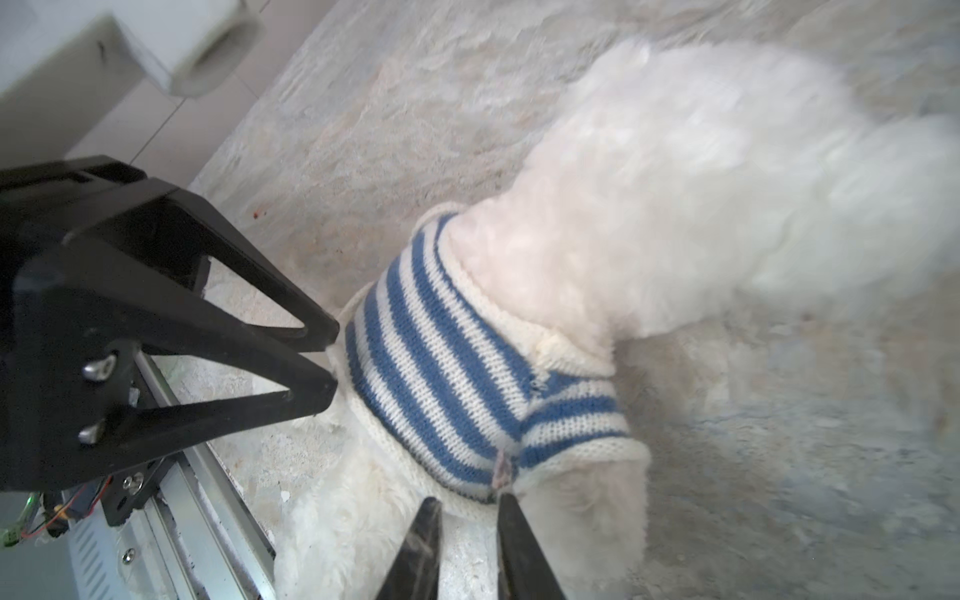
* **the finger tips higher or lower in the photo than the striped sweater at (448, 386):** lower
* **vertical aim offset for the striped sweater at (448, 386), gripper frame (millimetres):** up: 9
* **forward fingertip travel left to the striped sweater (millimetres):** 43
